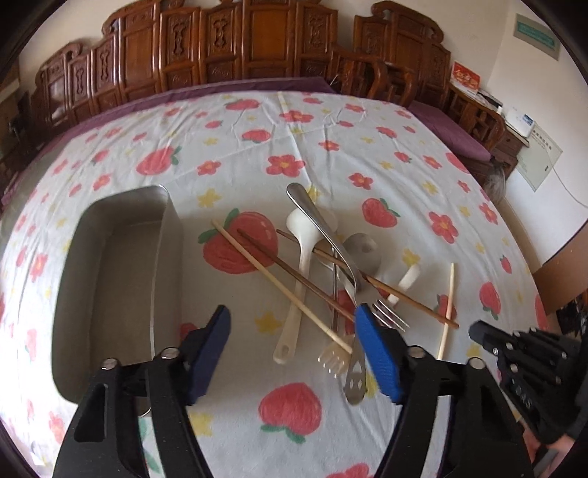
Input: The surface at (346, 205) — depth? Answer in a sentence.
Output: From where the picture was taken, the surface at (346, 205) is about 27.0 cm away.
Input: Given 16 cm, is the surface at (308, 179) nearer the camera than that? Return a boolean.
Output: false
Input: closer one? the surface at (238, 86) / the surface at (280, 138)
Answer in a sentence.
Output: When the surface at (238, 86) and the surface at (280, 138) are compared by distance to the camera, the closer is the surface at (280, 138).
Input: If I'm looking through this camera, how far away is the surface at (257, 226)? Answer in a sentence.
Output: The distance from the camera to the surface at (257, 226) is 24.1 cm.
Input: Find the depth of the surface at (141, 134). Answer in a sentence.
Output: The range from the camera to the surface at (141, 134) is 35.6 cm.
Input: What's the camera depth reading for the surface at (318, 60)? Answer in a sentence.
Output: The depth of the surface at (318, 60) is 86.2 cm.
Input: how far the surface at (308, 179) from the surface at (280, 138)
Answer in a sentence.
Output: The Euclidean distance from the surface at (308, 179) to the surface at (280, 138) measures 11.6 cm.
